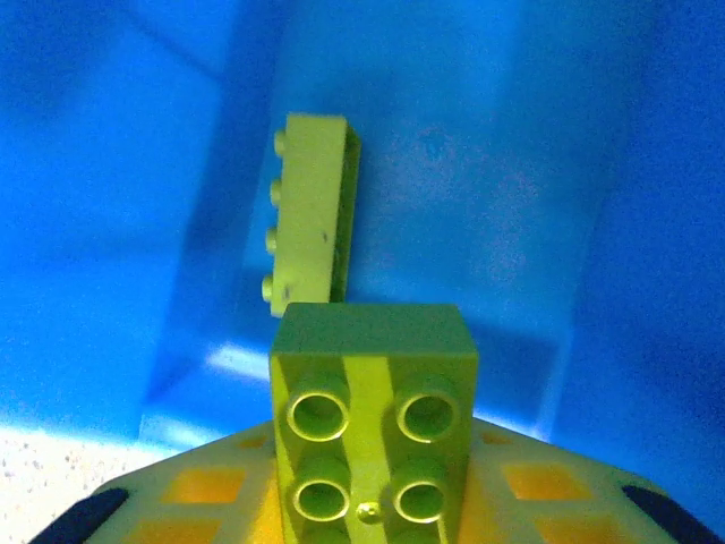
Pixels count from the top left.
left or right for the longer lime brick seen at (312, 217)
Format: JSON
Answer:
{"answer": "left"}
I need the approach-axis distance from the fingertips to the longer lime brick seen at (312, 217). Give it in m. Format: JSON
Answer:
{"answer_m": 0.067}
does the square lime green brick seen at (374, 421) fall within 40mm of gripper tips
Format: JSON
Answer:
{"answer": true}
